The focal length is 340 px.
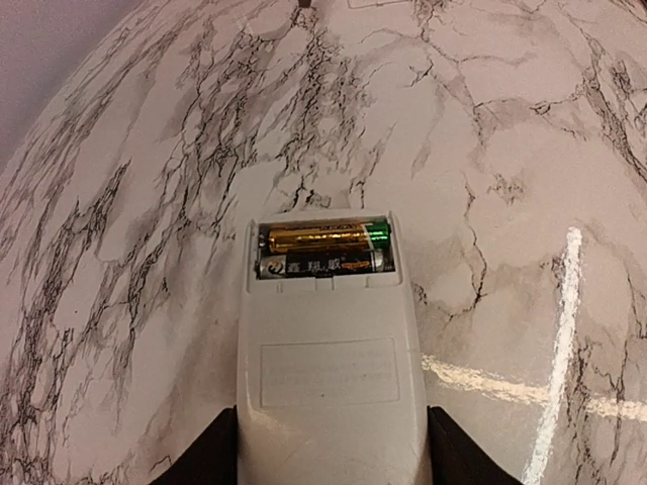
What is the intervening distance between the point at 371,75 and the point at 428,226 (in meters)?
0.105

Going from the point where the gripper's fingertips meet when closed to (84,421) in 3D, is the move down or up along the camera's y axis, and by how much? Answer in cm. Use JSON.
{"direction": "down", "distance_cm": 4.1}

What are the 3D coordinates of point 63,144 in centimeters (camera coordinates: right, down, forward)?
(-27.2, -10.7, 26.4)

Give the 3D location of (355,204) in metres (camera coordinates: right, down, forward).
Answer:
(0.011, -0.020, 0.149)

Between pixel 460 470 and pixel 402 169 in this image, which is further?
pixel 402 169

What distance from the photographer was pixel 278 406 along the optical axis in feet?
0.277

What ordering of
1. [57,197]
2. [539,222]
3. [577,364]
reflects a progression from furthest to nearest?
[57,197], [539,222], [577,364]

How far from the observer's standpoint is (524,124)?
0.145m

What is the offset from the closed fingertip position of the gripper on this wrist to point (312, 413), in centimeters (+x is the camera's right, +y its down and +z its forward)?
(-0.6, -1.0, -1.0)

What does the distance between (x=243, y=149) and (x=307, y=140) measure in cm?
3.8

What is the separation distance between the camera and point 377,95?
174 millimetres

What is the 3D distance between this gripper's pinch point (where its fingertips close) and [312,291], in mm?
42

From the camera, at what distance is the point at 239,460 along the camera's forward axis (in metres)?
0.079

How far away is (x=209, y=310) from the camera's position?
14.5 centimetres

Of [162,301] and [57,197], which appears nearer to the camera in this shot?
[162,301]

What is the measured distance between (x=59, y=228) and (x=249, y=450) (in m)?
0.237

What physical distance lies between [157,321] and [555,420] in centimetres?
17.7

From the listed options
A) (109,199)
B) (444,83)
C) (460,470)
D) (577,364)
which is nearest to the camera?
(460,470)

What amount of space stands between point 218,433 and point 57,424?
15.9 centimetres

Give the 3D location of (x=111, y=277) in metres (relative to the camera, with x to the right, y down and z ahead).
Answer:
(-0.126, 0.016, 0.170)

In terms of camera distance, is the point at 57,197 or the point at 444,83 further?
the point at 57,197

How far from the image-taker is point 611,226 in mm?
114

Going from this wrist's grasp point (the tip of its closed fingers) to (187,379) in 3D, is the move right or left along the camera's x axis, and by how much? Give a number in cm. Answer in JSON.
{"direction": "left", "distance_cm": 6.4}

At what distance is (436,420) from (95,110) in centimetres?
37.4

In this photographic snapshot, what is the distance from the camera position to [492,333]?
4.45 inches

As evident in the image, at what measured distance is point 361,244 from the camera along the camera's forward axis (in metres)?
0.115

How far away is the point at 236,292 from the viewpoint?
14.6 cm
